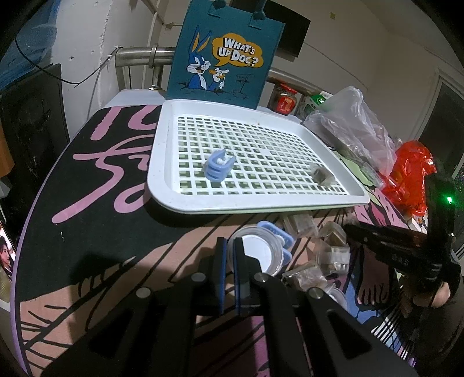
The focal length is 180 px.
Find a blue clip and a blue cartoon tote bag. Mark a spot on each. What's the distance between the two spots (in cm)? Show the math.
Blue clip: pixel (216, 172), depth ≈ 17.9 cm
Blue cartoon tote bag: pixel (226, 47), depth ≈ 33.9 cm
Offset in the image plane ≈ 35.5 cm
Depth offset = 33.9 − 17.9 = 16.0 cm
Straight-line distance = √(offset in the image plane² + depth offset²) = √(35.5² + 16.0²) = 38.9 cm
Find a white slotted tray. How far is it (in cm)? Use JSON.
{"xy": [274, 149], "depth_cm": 28.7}
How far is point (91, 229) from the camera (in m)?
0.120
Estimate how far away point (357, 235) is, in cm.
17.4
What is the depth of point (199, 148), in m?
0.228
